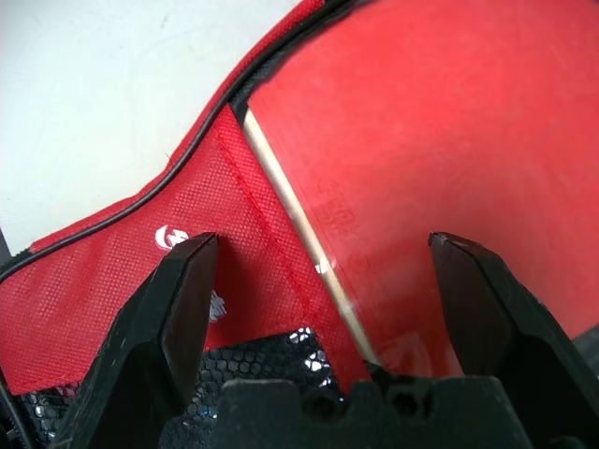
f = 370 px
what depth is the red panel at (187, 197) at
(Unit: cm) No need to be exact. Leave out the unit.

14

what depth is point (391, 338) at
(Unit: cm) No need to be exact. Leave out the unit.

13

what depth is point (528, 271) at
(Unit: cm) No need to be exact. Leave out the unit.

13

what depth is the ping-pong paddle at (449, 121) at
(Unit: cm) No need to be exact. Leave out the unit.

13

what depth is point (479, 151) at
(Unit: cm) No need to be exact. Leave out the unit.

13

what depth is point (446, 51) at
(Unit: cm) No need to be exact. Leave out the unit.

14

